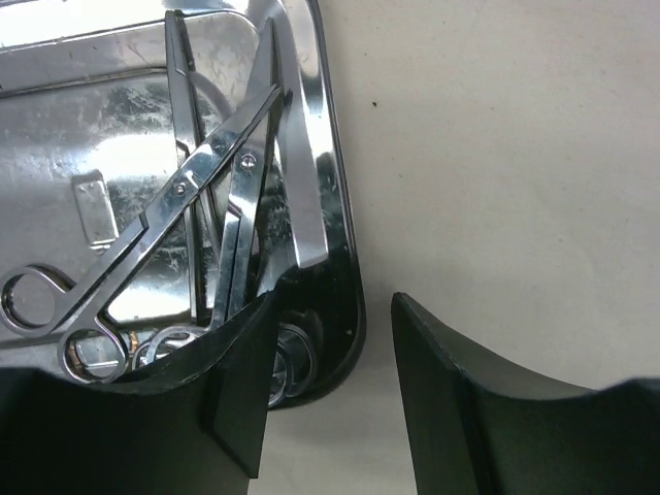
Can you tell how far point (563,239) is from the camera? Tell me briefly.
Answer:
Looks like 14.9 centimetres.
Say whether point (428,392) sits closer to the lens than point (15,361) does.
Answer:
yes
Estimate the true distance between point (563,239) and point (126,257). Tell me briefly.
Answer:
Somewhere around 16.1 centimetres.
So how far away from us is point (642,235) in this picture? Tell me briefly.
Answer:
Roughly 14.9 centimetres from the viewpoint.
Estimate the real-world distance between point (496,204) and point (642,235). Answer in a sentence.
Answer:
It comes to 5.7 centimetres.
